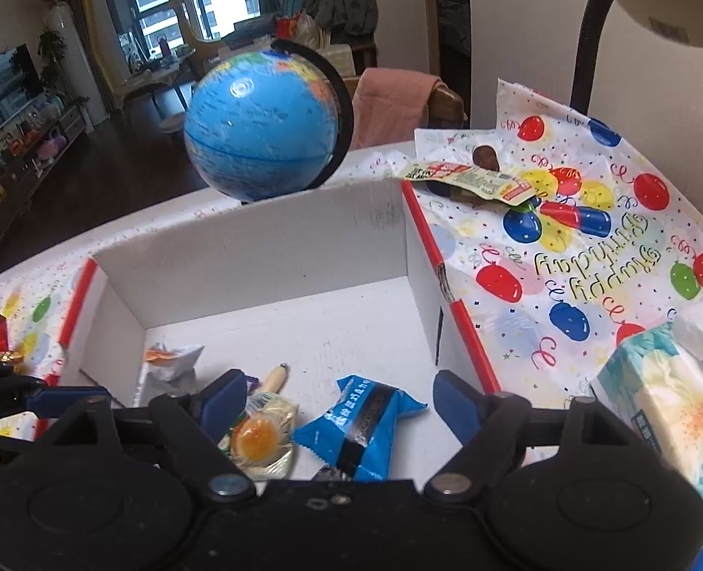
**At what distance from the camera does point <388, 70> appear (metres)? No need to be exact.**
0.66 metres

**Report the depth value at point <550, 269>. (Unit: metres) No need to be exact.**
0.33 metres

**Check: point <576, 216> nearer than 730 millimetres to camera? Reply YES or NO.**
YES

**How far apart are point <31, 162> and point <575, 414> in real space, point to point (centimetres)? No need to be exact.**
383 centimetres

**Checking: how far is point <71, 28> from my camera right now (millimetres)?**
2600 millimetres

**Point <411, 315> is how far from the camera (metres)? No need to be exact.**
0.32 metres

